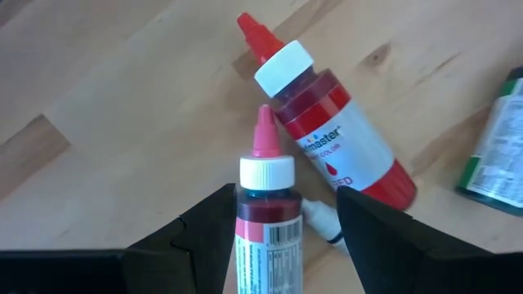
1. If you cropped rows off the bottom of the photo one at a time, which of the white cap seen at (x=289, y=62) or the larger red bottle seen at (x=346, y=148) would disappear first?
the larger red bottle
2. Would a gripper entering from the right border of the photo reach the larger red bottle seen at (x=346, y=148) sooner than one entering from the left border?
yes
